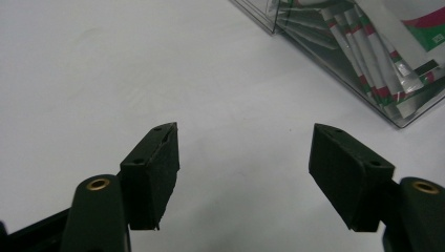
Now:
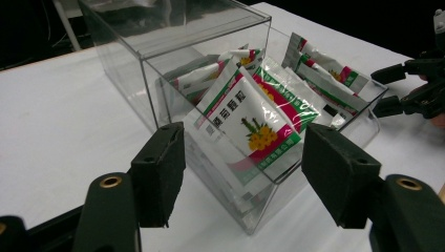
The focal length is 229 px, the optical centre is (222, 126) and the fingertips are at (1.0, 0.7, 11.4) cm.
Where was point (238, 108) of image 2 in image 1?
out of view
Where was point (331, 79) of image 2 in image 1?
out of view
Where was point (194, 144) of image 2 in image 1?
[350, 5]
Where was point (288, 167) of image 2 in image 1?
out of view
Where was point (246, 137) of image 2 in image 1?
out of view
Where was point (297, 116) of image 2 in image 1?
out of view
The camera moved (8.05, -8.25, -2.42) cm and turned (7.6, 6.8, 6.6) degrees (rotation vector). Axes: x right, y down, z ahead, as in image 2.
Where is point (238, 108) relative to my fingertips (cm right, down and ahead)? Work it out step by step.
In image 1: out of view, so can't triangulate
Depth by eye ~ 16.1 cm
Right of the camera = (x - centre x) * depth / focal length = (238 - 222) * 16.1 / 229 = 1.1 cm
Down from the camera = (y - centre y) * depth / focal length = (108 - 126) * 16.1 / 229 = -1.3 cm
Offset = (right, down, depth) - fingertips = (1.1, -1.3, 16.1) - (1.0, 0.7, 11.4) = (0.1, -2.0, 4.7) cm
Between the fingers? no
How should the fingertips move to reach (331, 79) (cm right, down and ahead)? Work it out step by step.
In image 1: out of view, so can't triangulate
Depth by eye ~ 19.9 cm
Right of the camera = (x - centre x) * depth / focal length = (331 - 222) * 19.9 / 229 = 9.5 cm
Down from the camera = (y - centre y) * depth / focal length = (79 - 126) * 19.9 / 229 = -4.1 cm
Offset = (right, down, depth) - fingertips = (9.5, -4.1, 19.9) - (1.0, 0.7, 11.4) = (8.5, -4.8, 8.5) cm
Between the fingers? no
